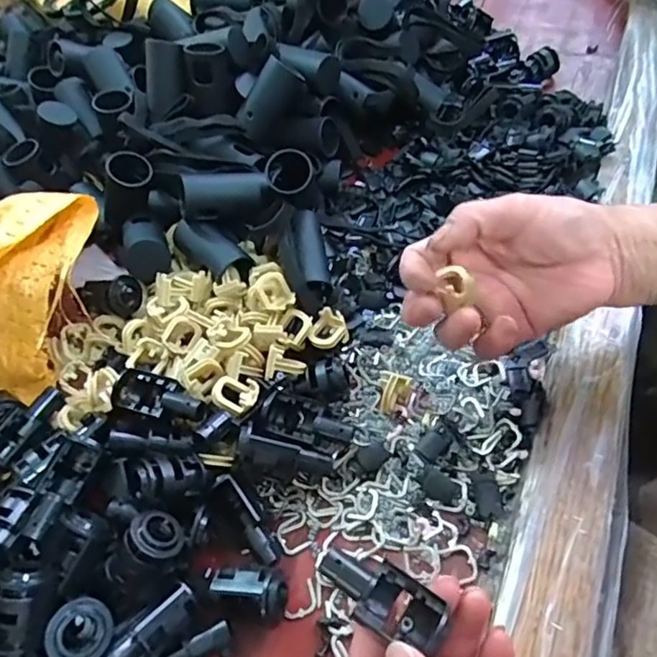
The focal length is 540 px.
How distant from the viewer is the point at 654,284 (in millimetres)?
282

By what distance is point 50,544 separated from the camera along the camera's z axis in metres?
0.276

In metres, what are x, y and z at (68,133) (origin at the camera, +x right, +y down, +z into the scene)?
(-0.222, -0.166, 0.463)

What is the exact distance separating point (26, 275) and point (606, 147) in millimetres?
431

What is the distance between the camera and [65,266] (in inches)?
13.07

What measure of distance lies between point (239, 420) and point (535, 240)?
7.40 inches

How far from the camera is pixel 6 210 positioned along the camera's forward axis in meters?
0.342

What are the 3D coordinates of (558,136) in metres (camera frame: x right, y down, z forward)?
(0.187, -0.156, 0.441)

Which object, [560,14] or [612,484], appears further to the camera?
[560,14]

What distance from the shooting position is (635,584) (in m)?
0.283

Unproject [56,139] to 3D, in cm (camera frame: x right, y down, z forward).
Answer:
(-23.2, -16.1, 46.2)

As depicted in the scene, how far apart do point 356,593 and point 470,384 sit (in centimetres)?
16.5

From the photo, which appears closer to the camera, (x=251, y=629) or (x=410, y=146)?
(x=251, y=629)

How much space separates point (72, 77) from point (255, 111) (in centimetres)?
20.3

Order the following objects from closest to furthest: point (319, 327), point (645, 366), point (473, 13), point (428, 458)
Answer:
point (428, 458) < point (319, 327) < point (645, 366) < point (473, 13)

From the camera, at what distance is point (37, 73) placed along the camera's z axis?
50.8 centimetres

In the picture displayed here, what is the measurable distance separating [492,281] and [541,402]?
81mm

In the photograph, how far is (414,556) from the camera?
29.0 centimetres

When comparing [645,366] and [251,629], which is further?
[645,366]

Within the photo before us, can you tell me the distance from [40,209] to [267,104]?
0.183 meters

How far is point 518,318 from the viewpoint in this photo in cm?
29.4

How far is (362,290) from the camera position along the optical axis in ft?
1.260

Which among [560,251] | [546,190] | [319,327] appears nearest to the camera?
[560,251]
